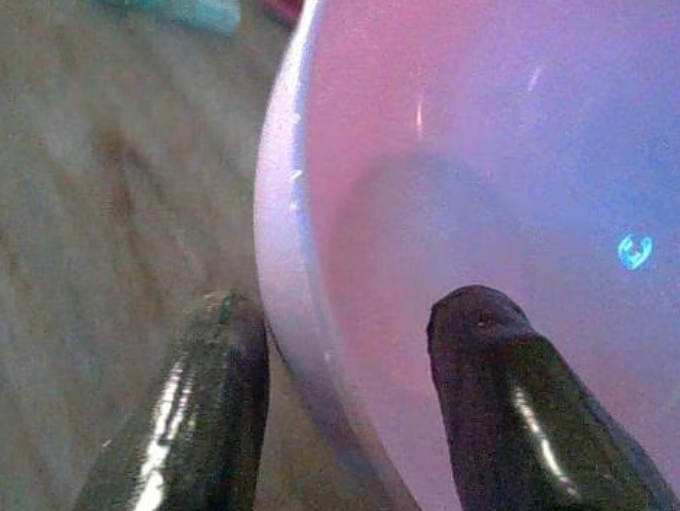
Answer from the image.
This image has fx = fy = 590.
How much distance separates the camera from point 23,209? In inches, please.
4.9 inches.
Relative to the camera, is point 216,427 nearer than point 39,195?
Yep
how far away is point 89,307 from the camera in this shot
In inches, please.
About 4.6 inches.
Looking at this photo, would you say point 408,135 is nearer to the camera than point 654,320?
Yep
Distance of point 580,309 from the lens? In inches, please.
About 7.0 inches from the camera.
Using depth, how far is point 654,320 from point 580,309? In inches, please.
0.9 inches or so.
